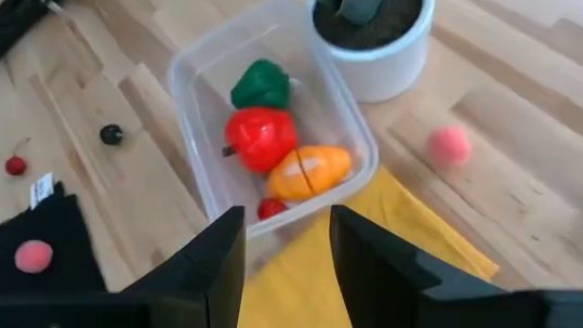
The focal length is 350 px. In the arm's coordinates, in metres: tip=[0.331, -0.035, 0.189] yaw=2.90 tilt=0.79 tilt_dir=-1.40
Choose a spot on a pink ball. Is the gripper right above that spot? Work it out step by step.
Pink ball: pixel (449, 144)
Spot straight below the gripper: (365, 261)
Gap right in the picture ~ 0.072 m
Gap up in the picture ~ 0.081 m
Picture right, in the arm's axes = (cos(yaw), sin(yaw)) = (cos(2.90), sin(2.90)) = (-0.971, 0.239)
Picture up, in the arm's axes = (-sin(yaw), cos(yaw)) = (-0.239, -0.971)
Move = gap right * picture right + gap up * picture up = 0.072 * (-0.971, 0.239) + 0.081 * (-0.239, -0.971) = (-0.089, -0.061) m
New position = tip + move = (0.331, -0.035) + (-0.089, -0.061) = (0.242, -0.096) m
Length of the move = sqrt((-0.089)**2 + (-0.061)**2) = 0.108 m
Lined up (within 0.02 m)? 0.108 >= 0.02, so no
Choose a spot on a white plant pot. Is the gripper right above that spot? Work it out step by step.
White plant pot: pixel (381, 29)
Spot straight below the gripper: (365, 261)
Gap right in the picture ~ 0.034 m
Gap up in the picture ~ 0.157 m
Picture right, in the arm's axes = (cos(yaw), sin(yaw)) = (cos(2.90), sin(2.90)) = (-0.971, 0.239)
Picture up, in the arm's axes = (-sin(yaw), cos(yaw)) = (-0.239, -0.971)
Move = gap right * picture right + gap up * picture up = 0.034 * (-0.971, 0.239) + 0.157 * (-0.239, -0.971) = (-0.071, -0.144) m
New position = tip + move = (0.331, -0.035) + (-0.071, -0.144) = (0.260, -0.179) m
Length of the move = sqrt((-0.071)**2 + (-0.144)**2) = 0.161 m
Lined up (within 0.02 m)? 0.161 >= 0.02, so no
